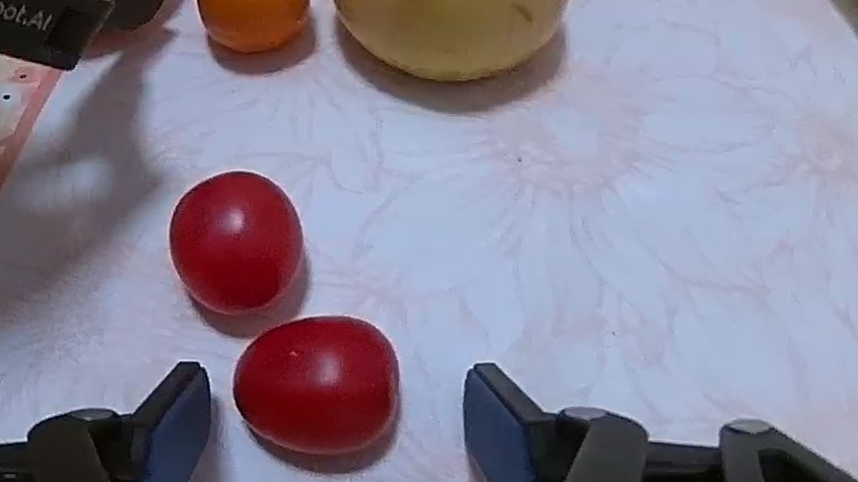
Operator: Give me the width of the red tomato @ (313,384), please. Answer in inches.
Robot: Around 1.4 in, I'd say.
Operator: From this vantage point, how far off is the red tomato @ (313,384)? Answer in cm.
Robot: I'd estimate 14.9 cm.
